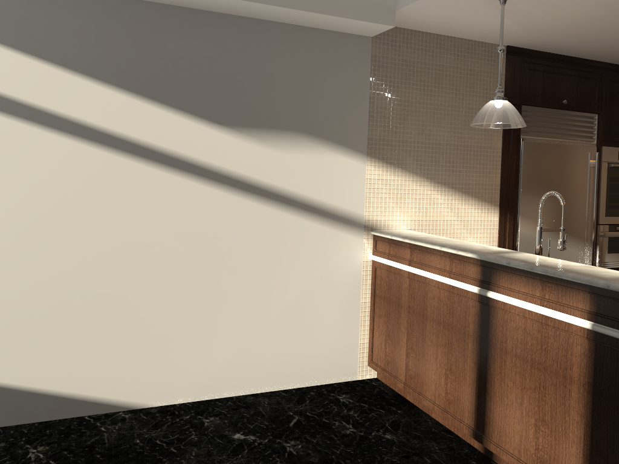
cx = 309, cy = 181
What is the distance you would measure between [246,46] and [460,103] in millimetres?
1759

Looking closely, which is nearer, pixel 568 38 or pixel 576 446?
pixel 576 446

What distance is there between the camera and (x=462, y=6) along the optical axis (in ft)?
11.2

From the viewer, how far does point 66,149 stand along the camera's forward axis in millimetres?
3074

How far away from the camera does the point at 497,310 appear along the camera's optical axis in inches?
108

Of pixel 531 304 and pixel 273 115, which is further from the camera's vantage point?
pixel 273 115

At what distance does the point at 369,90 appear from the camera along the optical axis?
3.85 meters

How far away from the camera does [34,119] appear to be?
3004mm

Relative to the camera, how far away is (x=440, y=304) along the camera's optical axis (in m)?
3.17

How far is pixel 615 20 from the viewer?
140 inches

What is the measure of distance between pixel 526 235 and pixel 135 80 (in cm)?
332

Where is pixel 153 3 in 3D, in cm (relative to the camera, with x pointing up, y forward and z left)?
(108, 324, 95)

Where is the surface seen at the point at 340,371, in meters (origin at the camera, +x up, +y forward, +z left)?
(-1.36, 3.82, -0.22)

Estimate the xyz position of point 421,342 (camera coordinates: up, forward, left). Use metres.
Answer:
(-1.01, 3.33, -0.70)

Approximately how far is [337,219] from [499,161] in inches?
60.1

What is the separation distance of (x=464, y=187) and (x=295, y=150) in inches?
57.6

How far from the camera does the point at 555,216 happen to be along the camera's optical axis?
4.60m

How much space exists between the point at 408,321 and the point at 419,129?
1.43 m

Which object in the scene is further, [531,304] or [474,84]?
[474,84]

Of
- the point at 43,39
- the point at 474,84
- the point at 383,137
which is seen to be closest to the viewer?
the point at 43,39

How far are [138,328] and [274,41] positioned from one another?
6.64ft

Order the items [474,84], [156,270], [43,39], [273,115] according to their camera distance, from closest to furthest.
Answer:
[43,39] → [156,270] → [273,115] → [474,84]

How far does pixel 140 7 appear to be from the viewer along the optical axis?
321 cm
